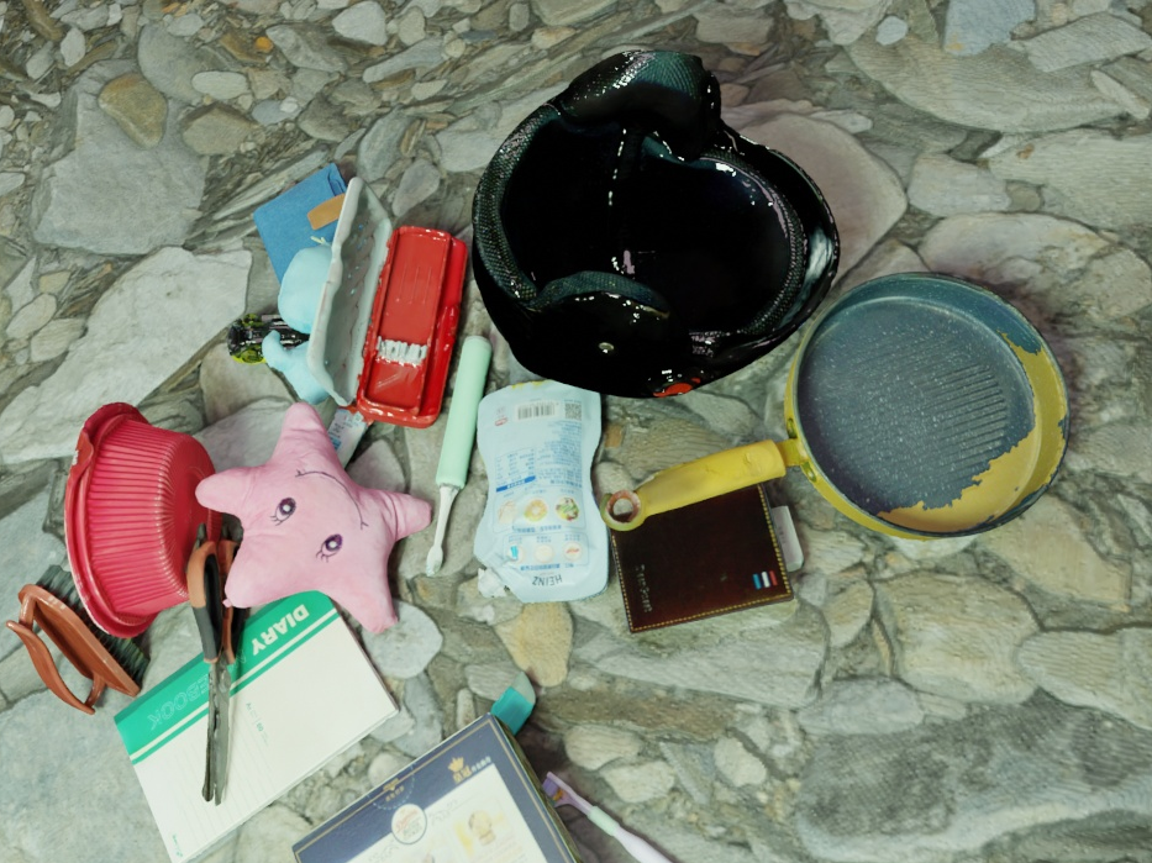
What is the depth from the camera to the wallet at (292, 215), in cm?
112.7
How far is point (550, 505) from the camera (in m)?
0.901
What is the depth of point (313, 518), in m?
0.885
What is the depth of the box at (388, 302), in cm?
100.6
